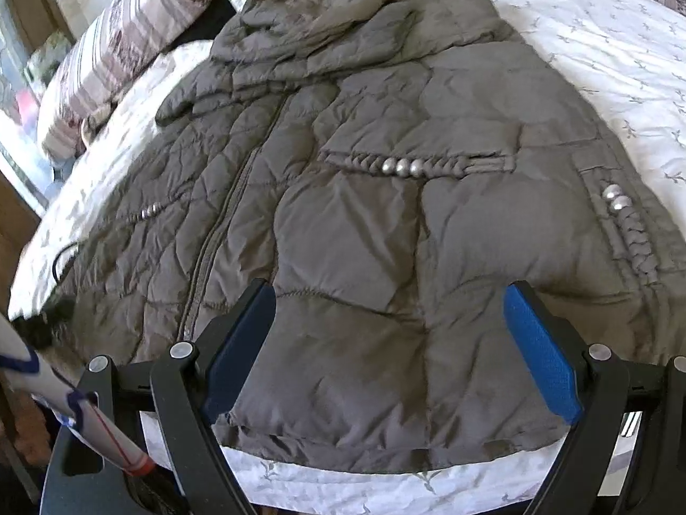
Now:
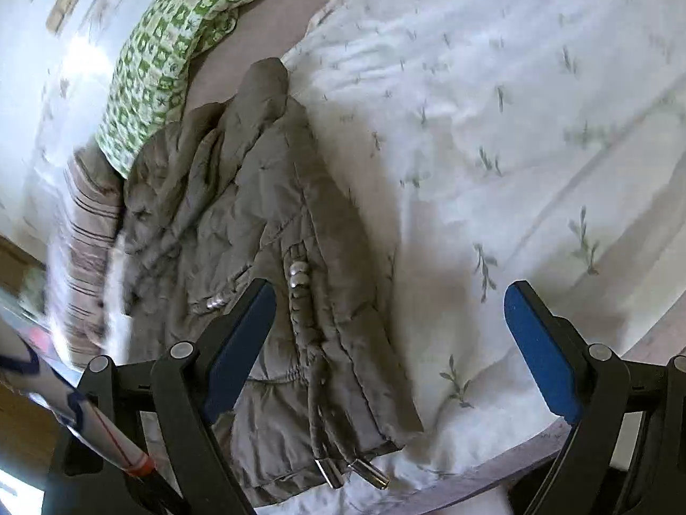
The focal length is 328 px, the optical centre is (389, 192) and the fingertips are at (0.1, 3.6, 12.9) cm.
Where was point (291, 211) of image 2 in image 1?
[585, 133]
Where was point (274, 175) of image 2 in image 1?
[545, 86]
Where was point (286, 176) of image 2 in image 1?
[567, 97]
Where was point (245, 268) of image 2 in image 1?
[495, 154]
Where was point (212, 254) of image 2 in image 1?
[391, 114]
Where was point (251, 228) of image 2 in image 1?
[492, 118]
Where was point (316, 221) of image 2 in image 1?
[622, 160]
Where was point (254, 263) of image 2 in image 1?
[518, 155]
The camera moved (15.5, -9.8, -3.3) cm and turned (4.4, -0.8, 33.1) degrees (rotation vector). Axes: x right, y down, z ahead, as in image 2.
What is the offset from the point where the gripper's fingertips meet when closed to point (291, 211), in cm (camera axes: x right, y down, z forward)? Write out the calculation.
In image 1: (585, 133)
Lens distortion: too large to triangulate
Depth by eye ≈ 21.3 cm
Right of the camera ≈ -6.6 cm
Down from the camera ≈ 1.3 cm
Offset = (right, down, depth) − fingertips = (-6.6, 1.3, 21.3) − (0.1, 3.6, 12.9) = (-6.7, -2.3, 8.4) cm
Between the fingers? no
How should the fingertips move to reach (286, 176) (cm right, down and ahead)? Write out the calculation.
In image 1: (567, 97)
Lens distortion: too large to triangulate
Depth by eye ≈ 24.0 cm
Right of the camera ≈ -7.9 cm
Down from the camera ≈ -1.2 cm
Offset = (right, down, depth) − fingertips = (-7.9, -1.2, 24.0) − (0.1, 3.6, 12.9) = (-8.0, -4.8, 11.1) cm
Between the fingers? no
